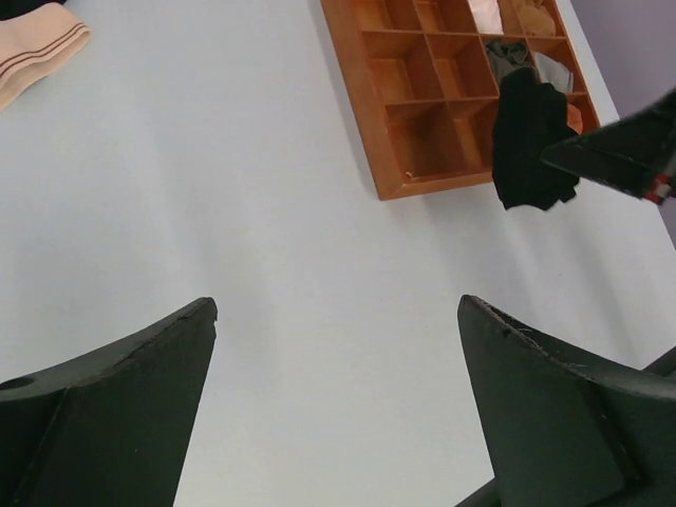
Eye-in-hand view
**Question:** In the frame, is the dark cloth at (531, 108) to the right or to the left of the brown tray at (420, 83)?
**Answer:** right

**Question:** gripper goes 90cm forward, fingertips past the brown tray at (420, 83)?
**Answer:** yes

